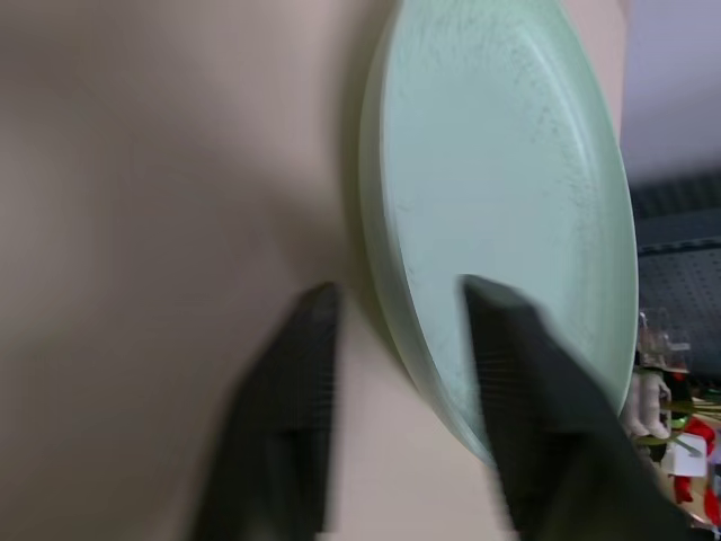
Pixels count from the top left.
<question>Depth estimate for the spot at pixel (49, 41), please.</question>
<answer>8.4 cm</answer>
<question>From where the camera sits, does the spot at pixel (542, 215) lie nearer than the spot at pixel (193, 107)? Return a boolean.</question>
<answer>False</answer>
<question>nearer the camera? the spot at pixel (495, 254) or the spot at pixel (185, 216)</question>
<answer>The spot at pixel (185, 216)</answer>
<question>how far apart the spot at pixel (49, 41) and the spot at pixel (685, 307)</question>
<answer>106.7 cm</answer>
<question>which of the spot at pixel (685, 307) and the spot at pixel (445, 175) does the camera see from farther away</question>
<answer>The spot at pixel (685, 307)</answer>
